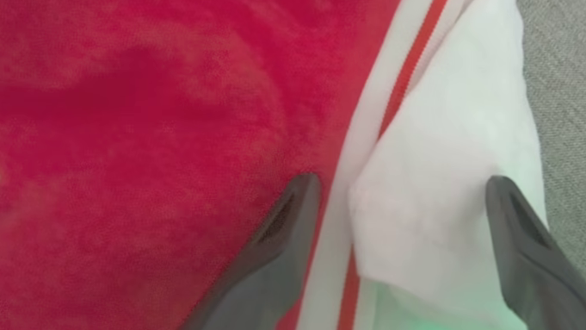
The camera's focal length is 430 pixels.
- Point (387, 148) is how far from the camera? Use centimeters.
- Roughly 10.4 cm from the viewpoint.
- Point (113, 252) is how far from the camera? Use centimeters.
- Roughly 9.6 cm from the viewpoint.
- Point (570, 185) is how far from the camera? Use centimeters.
- Roughly 12.6 cm from the viewpoint.
